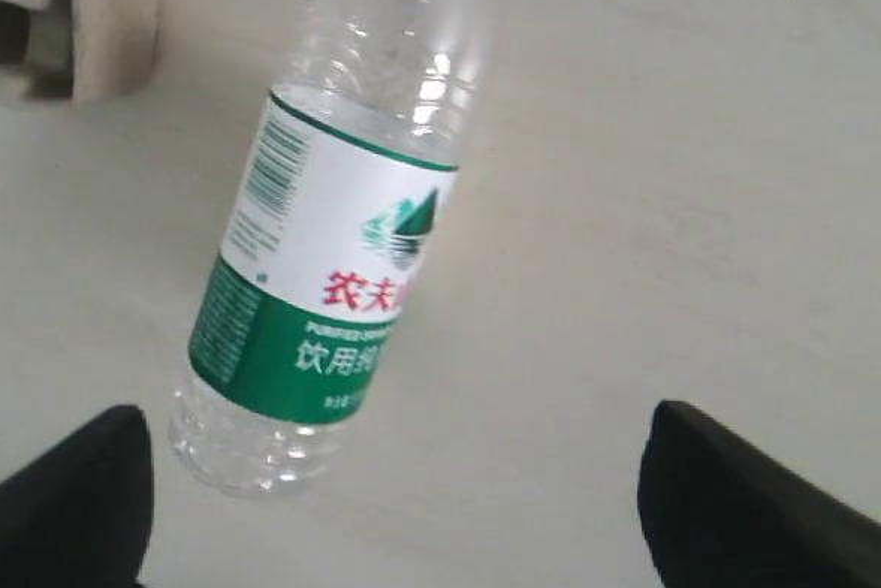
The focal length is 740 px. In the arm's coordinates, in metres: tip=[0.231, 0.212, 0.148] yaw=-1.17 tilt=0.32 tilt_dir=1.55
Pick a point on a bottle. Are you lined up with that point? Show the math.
Bottle: pixel (331, 252)
Going straight down, the gripper lands at: (515, 261)
Gap right in the image: about -0.046 m
Gap up in the image: about 0.013 m
Image right, in the arm's axes = (cos(yaw), sin(yaw)) = (cos(-1.17), sin(-1.17)) = (0.390, -0.921)
Image up, in the arm's axes = (-sin(yaw), cos(yaw)) = (0.921, 0.390)
Move = gap right * image right + gap up * image up = -0.046 * (0.390, -0.921) + 0.013 * (0.921, 0.390) = (-0.006, 0.047) m
New position = tip + move = (0.231, 0.212) + (-0.006, 0.047) = (0.225, 0.259) m
Distance to move = sqrt((-0.006)^2 + 0.047^2) = 0.047 m
Lined up (within 0.02 m)? 0.047 >= 0.02, so no
